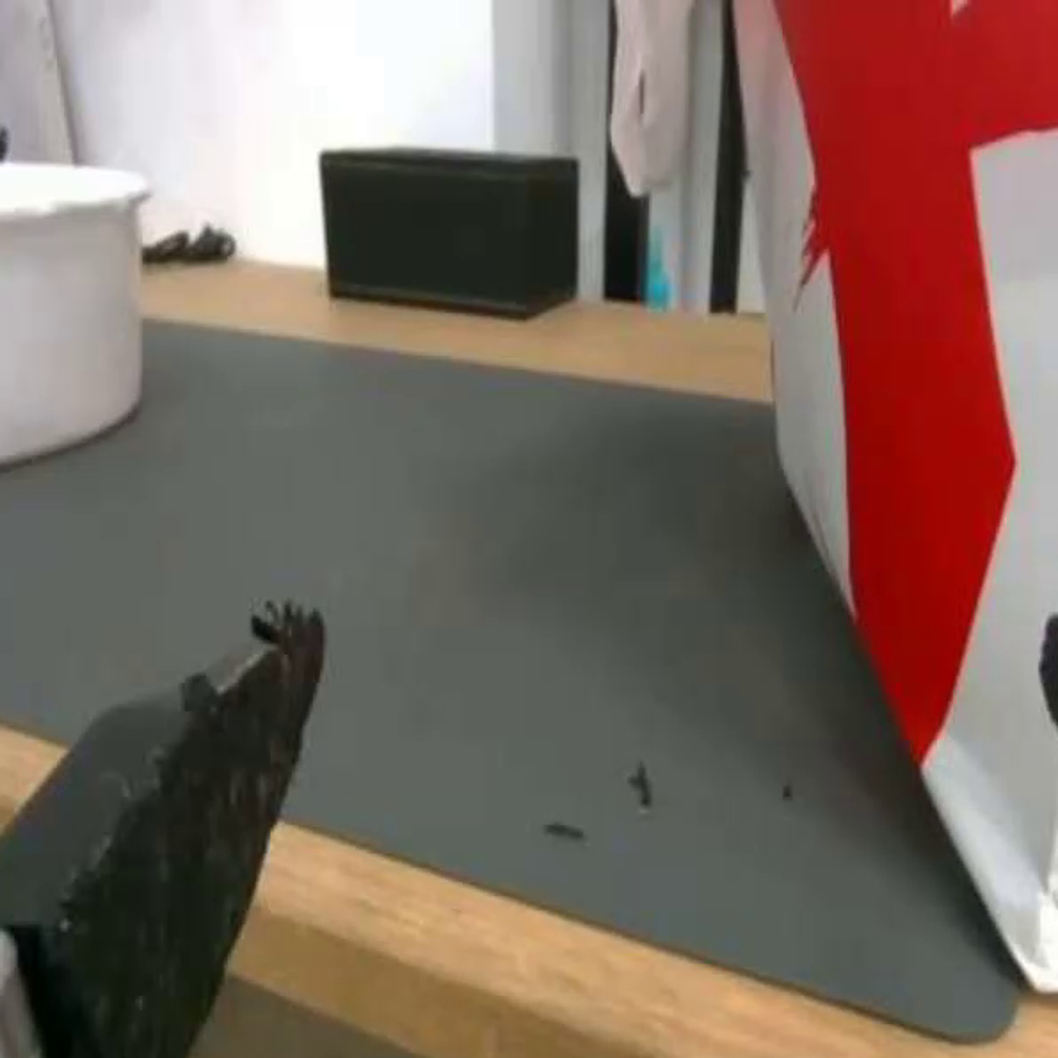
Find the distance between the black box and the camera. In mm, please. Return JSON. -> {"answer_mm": 736}
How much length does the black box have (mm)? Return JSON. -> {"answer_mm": 226}
